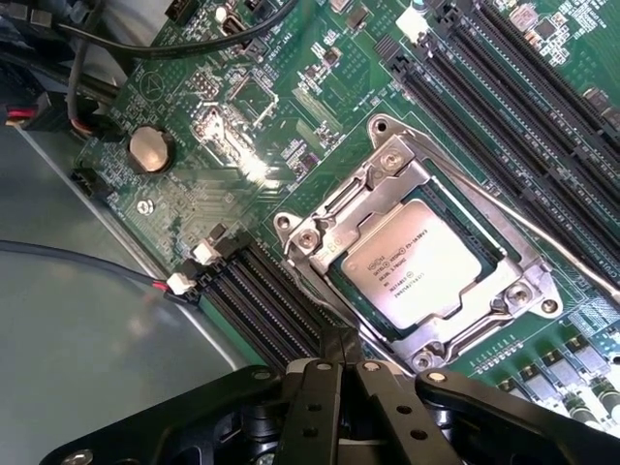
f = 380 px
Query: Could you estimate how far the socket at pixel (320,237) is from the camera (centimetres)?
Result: 15.7 cm
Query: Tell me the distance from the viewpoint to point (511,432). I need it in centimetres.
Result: 8.1 cm
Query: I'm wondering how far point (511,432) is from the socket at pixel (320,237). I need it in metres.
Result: 0.095 m
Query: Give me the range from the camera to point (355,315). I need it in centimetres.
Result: 16.3 cm
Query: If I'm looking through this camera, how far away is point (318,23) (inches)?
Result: 5.7 in
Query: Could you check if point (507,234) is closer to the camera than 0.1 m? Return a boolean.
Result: false
